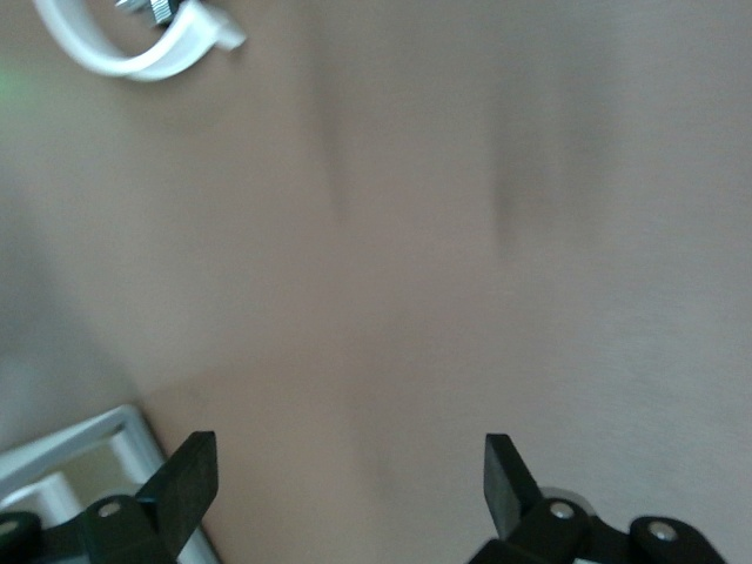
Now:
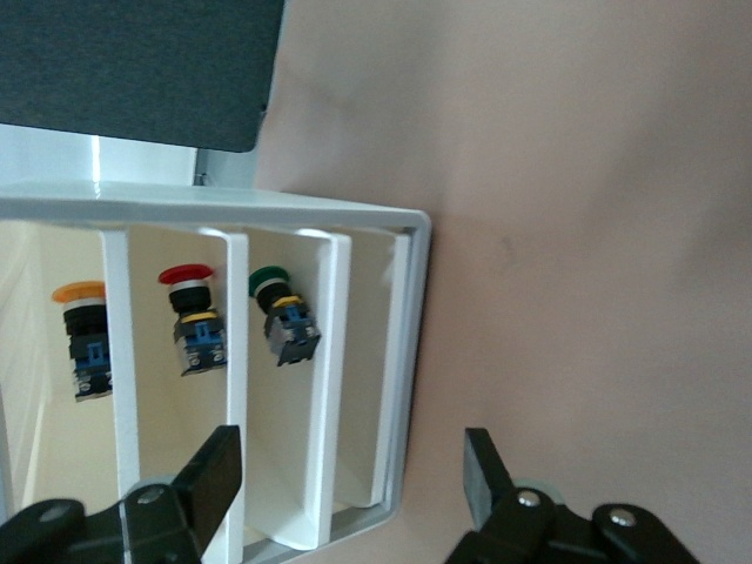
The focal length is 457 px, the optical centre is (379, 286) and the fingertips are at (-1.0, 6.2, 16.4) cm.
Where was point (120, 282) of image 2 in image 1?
out of view
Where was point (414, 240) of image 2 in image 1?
[130, 430]
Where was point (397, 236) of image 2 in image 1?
[113, 438]
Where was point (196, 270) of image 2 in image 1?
out of view
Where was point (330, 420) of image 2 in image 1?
out of view
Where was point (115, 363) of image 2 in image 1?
out of view
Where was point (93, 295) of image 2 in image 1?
out of view
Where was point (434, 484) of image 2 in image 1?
out of view
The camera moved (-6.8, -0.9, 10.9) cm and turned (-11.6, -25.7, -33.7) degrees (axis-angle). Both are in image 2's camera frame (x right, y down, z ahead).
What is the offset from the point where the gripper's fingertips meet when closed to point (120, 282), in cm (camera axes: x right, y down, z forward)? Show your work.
In image 1: out of view, so can't triangulate
Estimated depth ≈ 25.4 cm
Right of the camera ≈ -14.6 cm
Down from the camera ≈ -0.2 cm
Offset = (right, down, depth) - fingertips = (-14.6, -0.2, 25.4) - (-1.0, 6.2, 16.4) = (-13.6, -6.4, 9.0) cm
If I closed now, would that point be between the fingertips? no
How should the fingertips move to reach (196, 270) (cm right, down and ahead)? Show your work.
In image 1: out of view, so can't triangulate
Estimated depth ≈ 33.4 cm
Right of the camera = (x - centre x) * depth / focal length = (196 - 379) * 33.4 / 457 = -13.4 cm
Down from the camera = (y - centre y) * depth / focal length = (270 - 286) * 33.4 / 457 = -1.2 cm
Offset = (right, down, depth) - fingertips = (-13.4, -1.2, 33.4) - (-1.0, 6.2, 16.4) = (-12.4, -7.4, 17.0) cm
If I closed now, would that point be between the fingertips? no
